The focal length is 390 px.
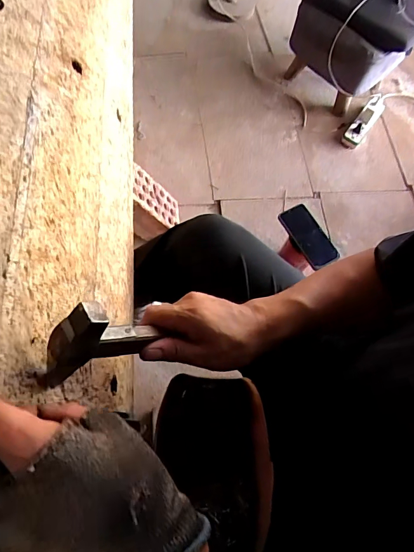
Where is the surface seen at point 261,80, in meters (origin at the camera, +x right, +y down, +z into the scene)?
(0.182, -0.656, 1.302)

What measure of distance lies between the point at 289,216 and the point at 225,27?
87.2 cm

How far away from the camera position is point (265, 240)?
3.518 ft

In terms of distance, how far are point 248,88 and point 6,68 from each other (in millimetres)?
1030

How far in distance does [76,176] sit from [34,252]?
0.114 metres

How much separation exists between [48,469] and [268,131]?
1.179m

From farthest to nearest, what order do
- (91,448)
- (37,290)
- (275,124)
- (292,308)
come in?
(275,124) → (292,308) → (37,290) → (91,448)

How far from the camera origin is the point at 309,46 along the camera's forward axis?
1207 mm

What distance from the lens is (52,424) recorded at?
0.224m

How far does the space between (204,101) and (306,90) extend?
1.154 ft

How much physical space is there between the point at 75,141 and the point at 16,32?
12.3 cm

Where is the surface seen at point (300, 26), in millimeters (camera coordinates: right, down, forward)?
(281, -749, 1168)

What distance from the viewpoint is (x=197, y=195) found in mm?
1107

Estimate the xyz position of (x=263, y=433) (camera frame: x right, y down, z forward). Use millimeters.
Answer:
(66, 186, 460)

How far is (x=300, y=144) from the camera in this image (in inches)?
47.02

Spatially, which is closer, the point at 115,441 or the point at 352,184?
the point at 115,441

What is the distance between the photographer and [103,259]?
0.441m

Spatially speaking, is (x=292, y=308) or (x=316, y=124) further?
(x=316, y=124)

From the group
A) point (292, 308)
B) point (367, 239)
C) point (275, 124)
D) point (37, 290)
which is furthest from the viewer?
point (275, 124)

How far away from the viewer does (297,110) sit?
49.35 inches

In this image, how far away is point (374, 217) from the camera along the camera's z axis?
110.8cm

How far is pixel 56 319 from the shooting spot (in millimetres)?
351
